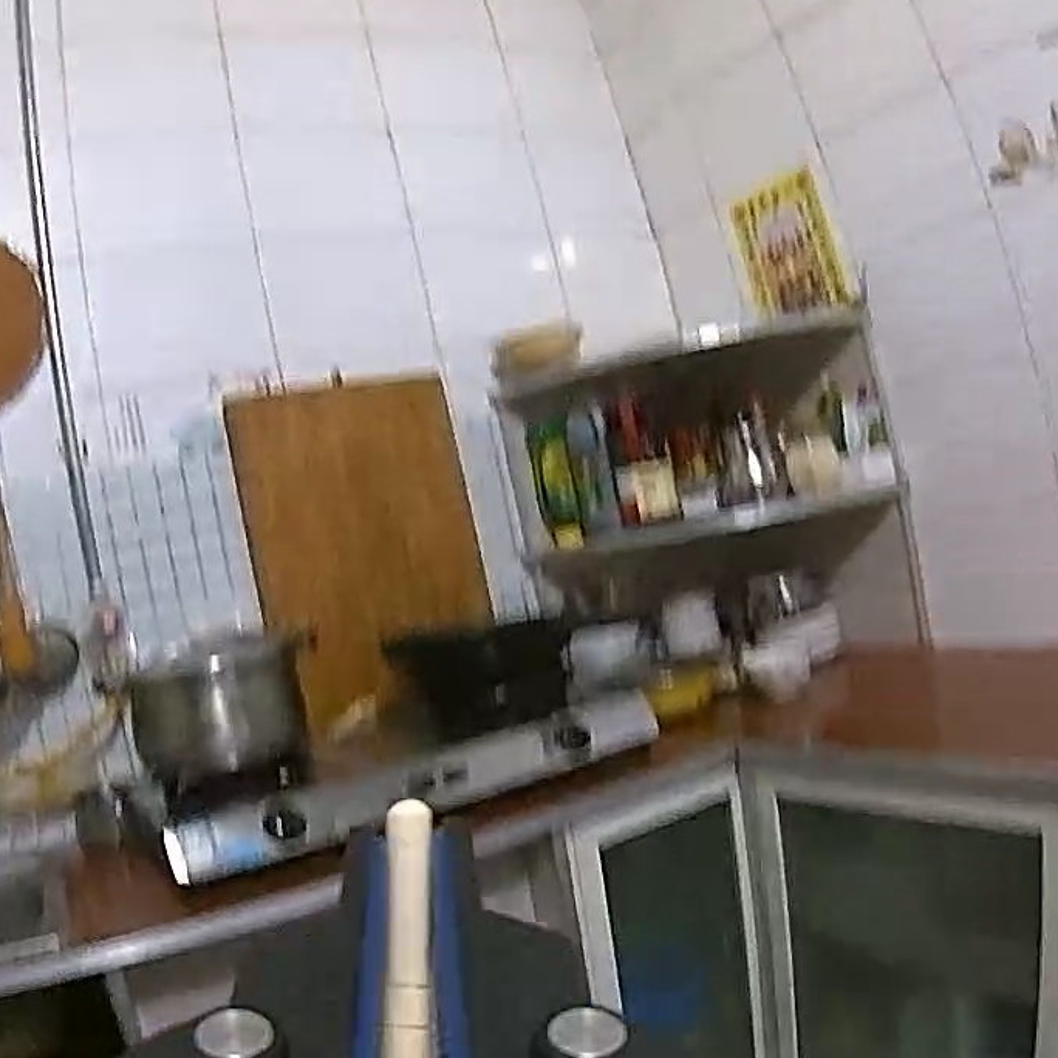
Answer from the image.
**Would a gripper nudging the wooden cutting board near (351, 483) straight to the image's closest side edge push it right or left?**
Left

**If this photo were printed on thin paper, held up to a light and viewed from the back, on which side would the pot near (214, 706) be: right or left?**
Right

